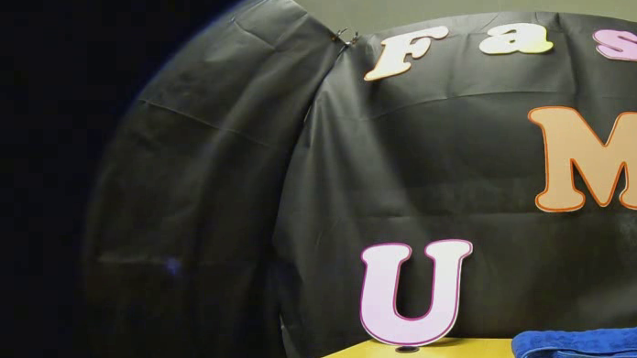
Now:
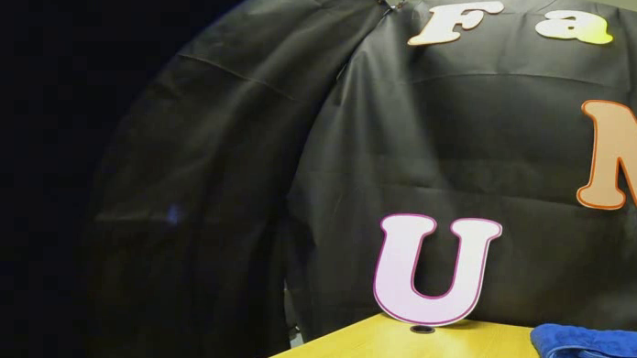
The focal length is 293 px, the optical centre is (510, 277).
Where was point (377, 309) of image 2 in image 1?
[365, 335]
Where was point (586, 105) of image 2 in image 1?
[532, 114]
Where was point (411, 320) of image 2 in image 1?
[396, 342]
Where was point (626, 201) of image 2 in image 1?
[586, 200]
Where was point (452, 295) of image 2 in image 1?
[432, 314]
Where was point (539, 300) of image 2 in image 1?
[520, 312]
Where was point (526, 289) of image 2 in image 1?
[504, 302]
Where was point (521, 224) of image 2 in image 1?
[489, 239]
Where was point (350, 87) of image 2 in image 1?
[317, 128]
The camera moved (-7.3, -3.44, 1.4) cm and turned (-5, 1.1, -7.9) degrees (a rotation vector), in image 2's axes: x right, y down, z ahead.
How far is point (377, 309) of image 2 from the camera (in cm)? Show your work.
In image 1: (365, 335)
Lens distortion: too large to triangulate
Depth ≈ 72.6 cm
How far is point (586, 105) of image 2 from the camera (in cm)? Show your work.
In image 1: (532, 114)
Lens distortion: too large to triangulate
Depth ≈ 61.2 cm
